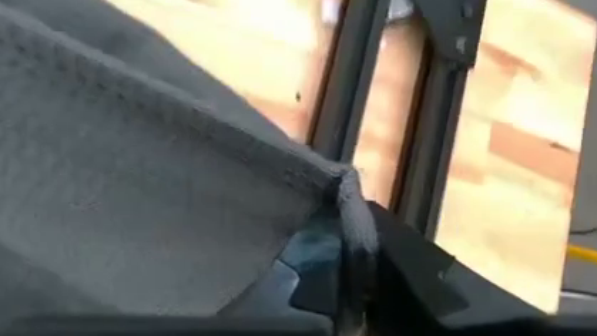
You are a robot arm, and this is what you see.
| the spot at (324, 2) camera depth | 24 cm. |
| the spot at (536, 114) camera depth | 29 cm. |
| the spot at (278, 289) camera depth | 7 cm. |
| the spot at (580, 228) camera depth | 135 cm. |
| the spot at (546, 258) camera depth | 28 cm. |
| the spot at (517, 59) camera depth | 28 cm. |
| distance camera to the spot at (395, 164) | 25 cm. |
